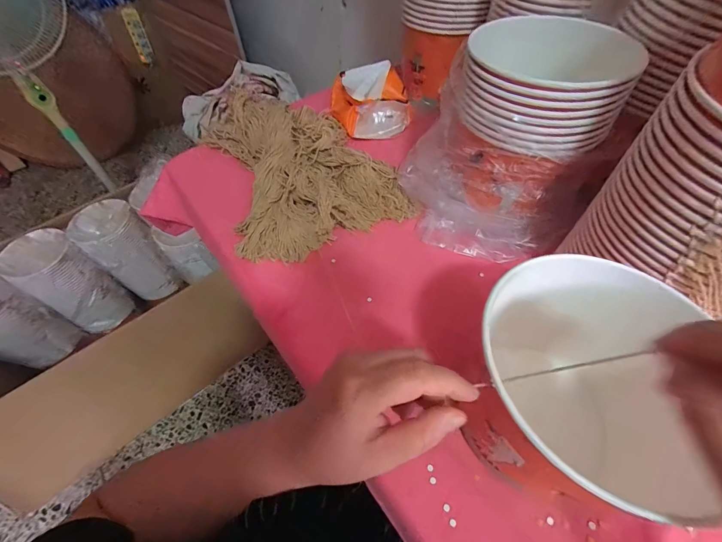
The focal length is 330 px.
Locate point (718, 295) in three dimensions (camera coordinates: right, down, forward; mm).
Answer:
(264, 18, 243)

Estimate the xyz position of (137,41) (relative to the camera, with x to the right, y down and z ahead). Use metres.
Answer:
(-1.218, -1.248, 1.791)

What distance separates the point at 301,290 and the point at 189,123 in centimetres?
98.7

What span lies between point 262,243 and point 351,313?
151 millimetres

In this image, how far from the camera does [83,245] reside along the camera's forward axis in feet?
2.877

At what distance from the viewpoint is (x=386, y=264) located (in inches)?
16.45

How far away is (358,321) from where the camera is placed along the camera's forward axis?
382 millimetres

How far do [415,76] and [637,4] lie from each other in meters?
0.332

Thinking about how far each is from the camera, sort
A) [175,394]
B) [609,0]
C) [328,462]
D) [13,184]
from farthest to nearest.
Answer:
1. [13,184]
2. [175,394]
3. [609,0]
4. [328,462]

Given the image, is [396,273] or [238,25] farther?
[238,25]

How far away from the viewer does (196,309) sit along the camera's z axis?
0.658m

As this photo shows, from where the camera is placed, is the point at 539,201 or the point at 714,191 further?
the point at 539,201

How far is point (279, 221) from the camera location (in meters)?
0.432

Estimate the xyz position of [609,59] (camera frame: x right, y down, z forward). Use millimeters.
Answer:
(262, -223, 346)

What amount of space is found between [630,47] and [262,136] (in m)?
0.464

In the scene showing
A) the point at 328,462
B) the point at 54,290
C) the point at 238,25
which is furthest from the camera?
the point at 238,25

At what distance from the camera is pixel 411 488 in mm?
296

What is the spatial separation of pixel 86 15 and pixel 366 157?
86.42 inches

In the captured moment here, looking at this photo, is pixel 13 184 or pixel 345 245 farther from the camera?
pixel 13 184

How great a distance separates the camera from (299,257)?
0.425 m

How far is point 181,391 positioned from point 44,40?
45.74 inches

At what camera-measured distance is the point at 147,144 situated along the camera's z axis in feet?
6.408

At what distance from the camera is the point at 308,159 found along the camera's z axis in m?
0.493
